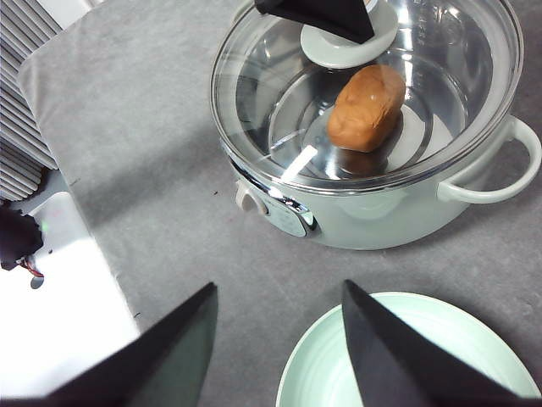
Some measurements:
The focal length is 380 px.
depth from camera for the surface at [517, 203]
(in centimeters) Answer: 36.0 cm
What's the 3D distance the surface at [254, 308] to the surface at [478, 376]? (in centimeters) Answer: 32.5 cm
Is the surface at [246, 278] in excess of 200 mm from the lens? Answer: Yes
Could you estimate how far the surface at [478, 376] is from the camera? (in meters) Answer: 0.073 m
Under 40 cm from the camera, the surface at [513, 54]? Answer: Yes
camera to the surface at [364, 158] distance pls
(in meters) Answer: 0.380 m
